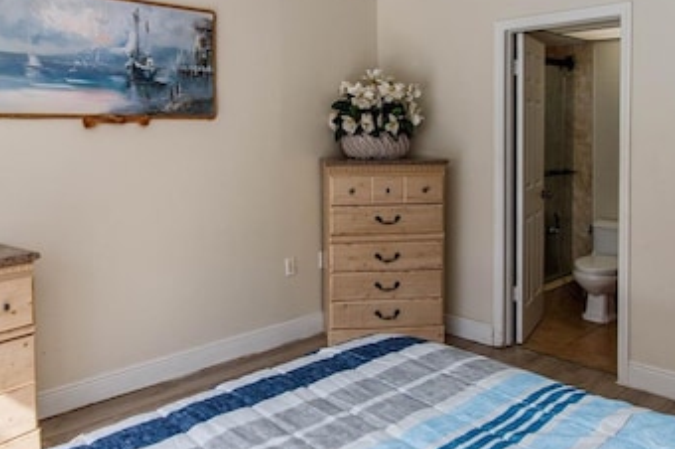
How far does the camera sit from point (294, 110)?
4.48 meters

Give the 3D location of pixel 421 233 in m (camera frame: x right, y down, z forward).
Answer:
(0.51, 0.06, 4.31)

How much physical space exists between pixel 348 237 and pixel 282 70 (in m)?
1.12

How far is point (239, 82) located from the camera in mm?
4143

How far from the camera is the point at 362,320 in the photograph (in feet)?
14.0

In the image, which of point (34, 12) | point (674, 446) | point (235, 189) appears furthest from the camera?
point (235, 189)

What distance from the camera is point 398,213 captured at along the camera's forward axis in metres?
4.28

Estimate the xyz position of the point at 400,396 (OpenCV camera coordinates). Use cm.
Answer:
(18, 49, 198)

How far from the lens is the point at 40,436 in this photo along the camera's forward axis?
306 cm

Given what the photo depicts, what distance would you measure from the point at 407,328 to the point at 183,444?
9.13ft

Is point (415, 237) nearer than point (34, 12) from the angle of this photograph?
No

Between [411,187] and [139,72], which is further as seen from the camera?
[411,187]

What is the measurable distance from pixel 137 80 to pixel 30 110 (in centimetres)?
59

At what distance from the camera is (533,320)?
488 cm

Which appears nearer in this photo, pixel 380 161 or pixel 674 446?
pixel 674 446

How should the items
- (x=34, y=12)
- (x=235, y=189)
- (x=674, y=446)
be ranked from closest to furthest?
(x=674, y=446) → (x=34, y=12) → (x=235, y=189)

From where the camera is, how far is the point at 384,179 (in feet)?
13.9

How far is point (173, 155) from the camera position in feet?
12.6

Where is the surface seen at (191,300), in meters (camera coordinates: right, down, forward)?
(-0.84, 0.44, 3.99)

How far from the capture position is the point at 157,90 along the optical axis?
3712 mm

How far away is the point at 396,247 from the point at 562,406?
7.94 ft

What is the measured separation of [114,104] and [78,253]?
30.4 inches

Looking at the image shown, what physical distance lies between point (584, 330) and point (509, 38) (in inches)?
81.1
